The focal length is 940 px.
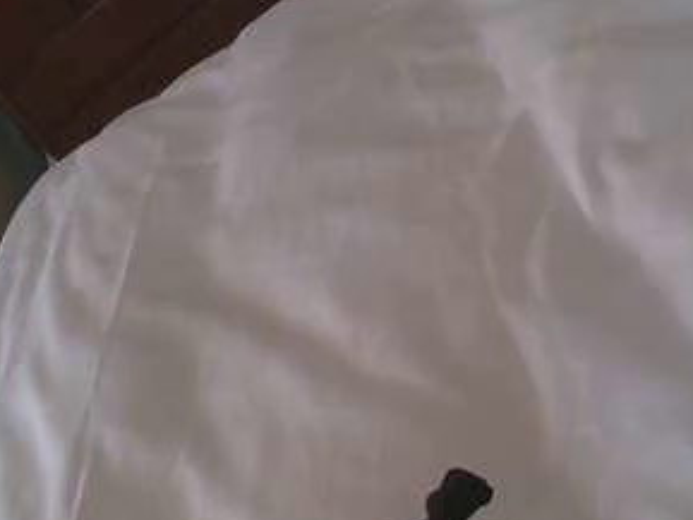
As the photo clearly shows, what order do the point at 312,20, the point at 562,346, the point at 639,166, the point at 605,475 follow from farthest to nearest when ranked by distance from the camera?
the point at 312,20 → the point at 639,166 → the point at 562,346 → the point at 605,475

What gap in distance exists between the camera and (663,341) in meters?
0.399

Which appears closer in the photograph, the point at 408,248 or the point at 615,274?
the point at 615,274

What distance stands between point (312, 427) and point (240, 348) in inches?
5.56

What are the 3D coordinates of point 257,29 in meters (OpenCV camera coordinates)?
(-0.115, -0.301, 1.273)

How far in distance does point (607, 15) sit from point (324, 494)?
1.210ft

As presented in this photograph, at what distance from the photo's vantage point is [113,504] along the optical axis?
58.9cm

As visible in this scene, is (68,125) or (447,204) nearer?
(447,204)

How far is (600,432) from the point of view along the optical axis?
38.7 centimetres

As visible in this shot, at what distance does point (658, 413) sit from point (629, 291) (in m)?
0.076

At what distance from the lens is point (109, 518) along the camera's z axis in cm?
58.1

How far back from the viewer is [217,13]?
286.6 centimetres

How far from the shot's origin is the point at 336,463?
0.476m

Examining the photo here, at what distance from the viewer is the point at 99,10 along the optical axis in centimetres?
284.9

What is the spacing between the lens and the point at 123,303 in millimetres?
836

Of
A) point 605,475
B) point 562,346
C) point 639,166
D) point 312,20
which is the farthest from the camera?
point 312,20

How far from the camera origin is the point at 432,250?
1.862 feet

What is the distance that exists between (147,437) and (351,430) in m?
0.196

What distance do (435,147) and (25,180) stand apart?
277.0cm

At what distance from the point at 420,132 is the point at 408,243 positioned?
0.455 ft

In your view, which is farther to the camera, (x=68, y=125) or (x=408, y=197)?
(x=68, y=125)

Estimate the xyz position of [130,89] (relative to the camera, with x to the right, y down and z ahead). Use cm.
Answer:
(-65.3, -51.4, 294.9)

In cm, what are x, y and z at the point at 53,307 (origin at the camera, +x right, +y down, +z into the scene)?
(-29.2, 5.0, 95.8)
